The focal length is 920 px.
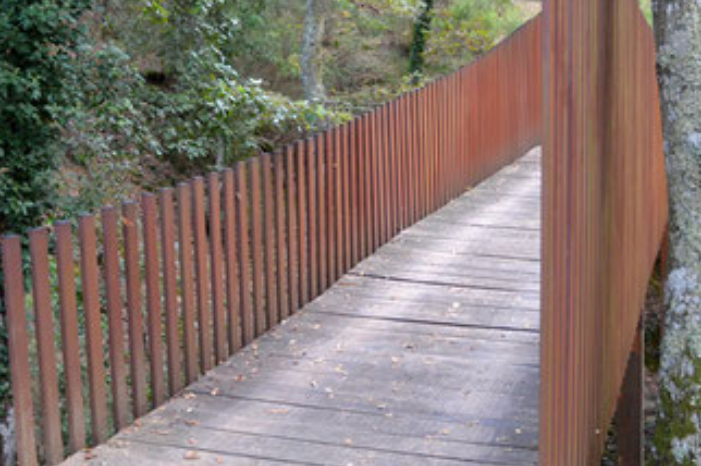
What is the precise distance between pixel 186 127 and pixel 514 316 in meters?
2.80

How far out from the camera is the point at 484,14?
1866 cm

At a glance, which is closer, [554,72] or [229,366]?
[554,72]

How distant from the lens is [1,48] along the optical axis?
18.6ft

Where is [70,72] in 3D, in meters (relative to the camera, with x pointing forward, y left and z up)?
(5.86, 1.78, 1.02)

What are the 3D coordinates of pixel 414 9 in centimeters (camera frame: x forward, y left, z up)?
(1474, -104, 362)

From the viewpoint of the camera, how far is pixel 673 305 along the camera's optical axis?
175 inches

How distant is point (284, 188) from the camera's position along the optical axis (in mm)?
6398

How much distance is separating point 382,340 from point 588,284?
7.37 ft

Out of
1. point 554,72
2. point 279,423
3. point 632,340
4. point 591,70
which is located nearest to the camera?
point 554,72

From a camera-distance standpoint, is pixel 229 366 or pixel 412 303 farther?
pixel 412 303

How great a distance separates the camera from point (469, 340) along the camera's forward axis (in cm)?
598

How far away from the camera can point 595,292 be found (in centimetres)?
415

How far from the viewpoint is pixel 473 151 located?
1052 centimetres

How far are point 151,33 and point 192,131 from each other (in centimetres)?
563

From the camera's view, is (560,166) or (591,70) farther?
(591,70)

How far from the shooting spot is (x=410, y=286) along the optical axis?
23.1ft

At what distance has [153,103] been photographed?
6767 millimetres

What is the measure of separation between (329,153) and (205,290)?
6.23ft

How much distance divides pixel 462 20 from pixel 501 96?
23.8 feet

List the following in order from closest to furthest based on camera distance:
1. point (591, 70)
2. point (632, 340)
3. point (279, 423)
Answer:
point (591, 70)
point (279, 423)
point (632, 340)

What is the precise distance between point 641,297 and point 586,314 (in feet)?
9.27

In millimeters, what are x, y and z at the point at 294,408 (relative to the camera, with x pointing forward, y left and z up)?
(5050, 295, -931)
